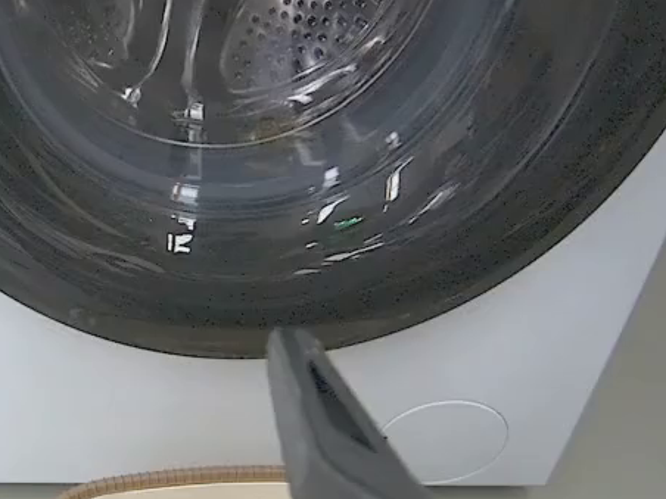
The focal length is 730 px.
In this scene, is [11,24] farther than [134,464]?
No

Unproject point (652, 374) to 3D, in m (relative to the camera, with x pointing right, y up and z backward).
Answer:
(0.349, -0.144, -0.910)

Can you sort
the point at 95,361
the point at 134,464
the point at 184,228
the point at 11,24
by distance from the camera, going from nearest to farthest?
the point at 11,24 < the point at 184,228 < the point at 95,361 < the point at 134,464

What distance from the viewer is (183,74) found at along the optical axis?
18.60 inches

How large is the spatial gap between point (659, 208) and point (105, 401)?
425 mm

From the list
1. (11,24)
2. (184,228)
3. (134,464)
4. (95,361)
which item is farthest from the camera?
(134,464)

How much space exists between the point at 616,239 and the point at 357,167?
0.188m

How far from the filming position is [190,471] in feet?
1.710

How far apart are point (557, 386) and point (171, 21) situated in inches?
16.43

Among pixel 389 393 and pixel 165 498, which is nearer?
pixel 165 498

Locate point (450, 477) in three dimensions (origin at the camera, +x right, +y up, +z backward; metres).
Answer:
(0.103, -0.209, -0.690)

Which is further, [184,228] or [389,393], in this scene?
[389,393]

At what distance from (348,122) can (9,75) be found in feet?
0.731

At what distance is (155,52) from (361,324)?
0.226 meters

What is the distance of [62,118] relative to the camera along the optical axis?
0.460 meters

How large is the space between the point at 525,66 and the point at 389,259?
13.3 centimetres

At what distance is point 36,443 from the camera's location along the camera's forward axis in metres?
0.590

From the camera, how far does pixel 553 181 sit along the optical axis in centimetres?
46.4

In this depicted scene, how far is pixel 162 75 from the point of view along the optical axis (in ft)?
1.545

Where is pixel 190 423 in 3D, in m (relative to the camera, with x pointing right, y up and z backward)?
(-0.120, -0.149, -0.601)

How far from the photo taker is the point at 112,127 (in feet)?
1.571

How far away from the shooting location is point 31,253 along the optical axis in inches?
17.40

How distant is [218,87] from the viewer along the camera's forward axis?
481 millimetres
